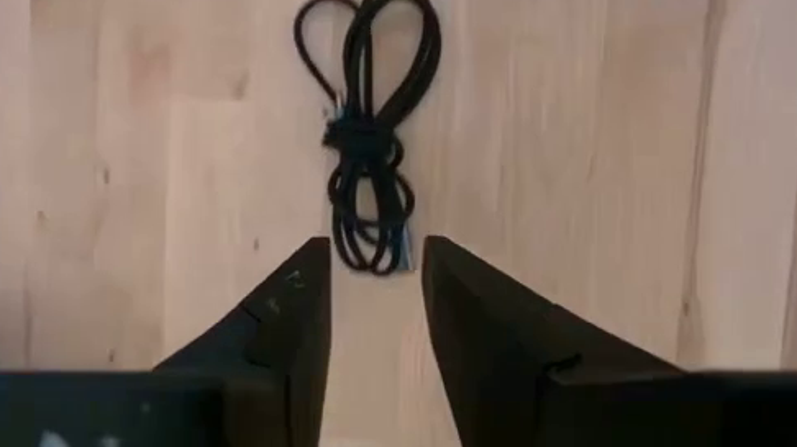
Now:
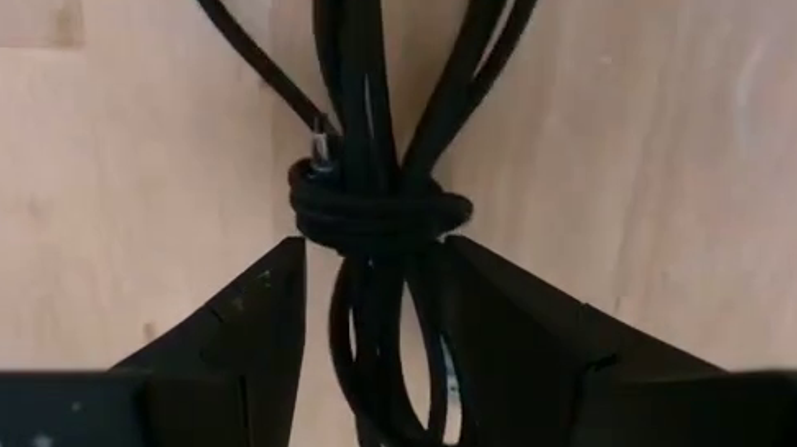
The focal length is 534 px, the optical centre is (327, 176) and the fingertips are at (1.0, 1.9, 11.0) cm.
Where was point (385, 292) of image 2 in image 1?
[357, 179]
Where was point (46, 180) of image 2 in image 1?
[218, 169]
